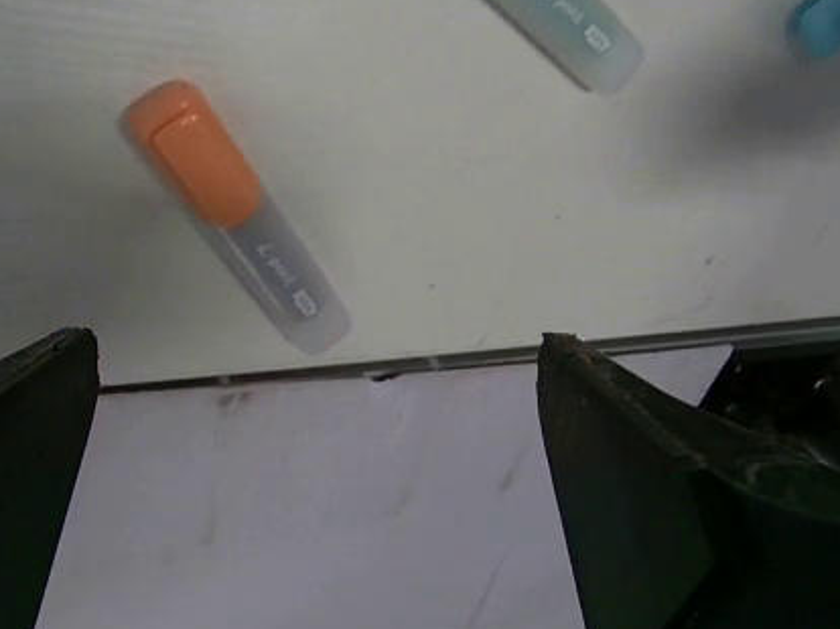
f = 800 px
The orange-capped marker at (175,124) is located 10.7 cm from the end effector's fingertips.
